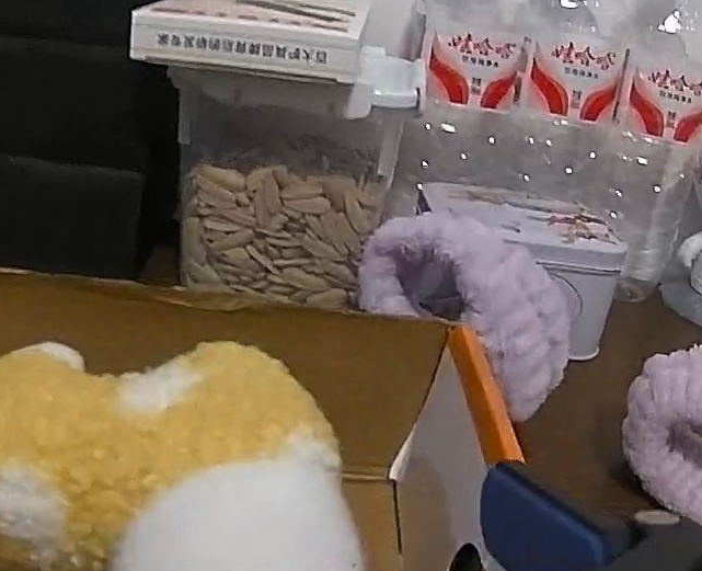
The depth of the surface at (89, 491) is 7 inches.
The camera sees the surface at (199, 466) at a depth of 7 inches.
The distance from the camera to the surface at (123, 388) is 7 inches.
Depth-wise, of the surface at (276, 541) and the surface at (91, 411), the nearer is the surface at (276, 541).
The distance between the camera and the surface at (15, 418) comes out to 7 inches.
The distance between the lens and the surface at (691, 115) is 17 inches.
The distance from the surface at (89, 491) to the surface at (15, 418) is 1 inch.
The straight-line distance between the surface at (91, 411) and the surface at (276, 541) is 2 inches.
